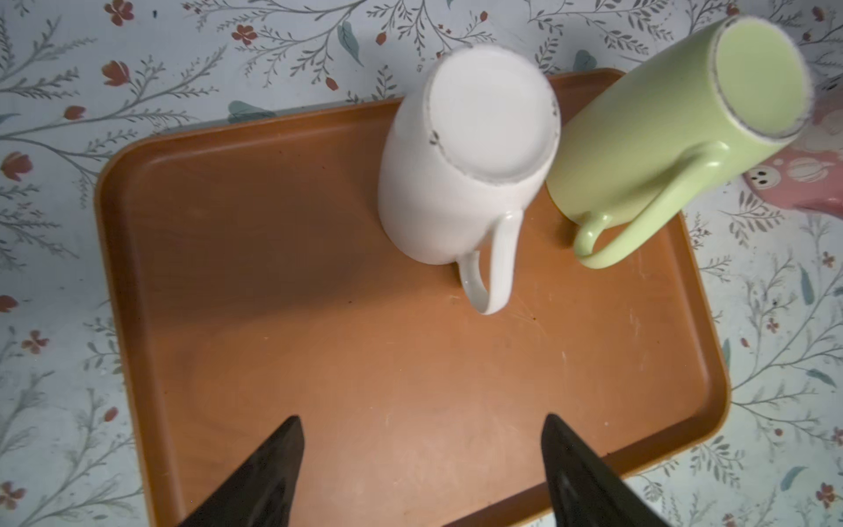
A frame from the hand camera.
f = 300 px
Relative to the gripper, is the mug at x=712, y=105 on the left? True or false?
false

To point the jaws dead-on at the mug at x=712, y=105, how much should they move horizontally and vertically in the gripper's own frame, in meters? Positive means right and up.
(0.122, 0.088)

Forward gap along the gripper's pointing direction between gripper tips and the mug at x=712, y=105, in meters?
0.076

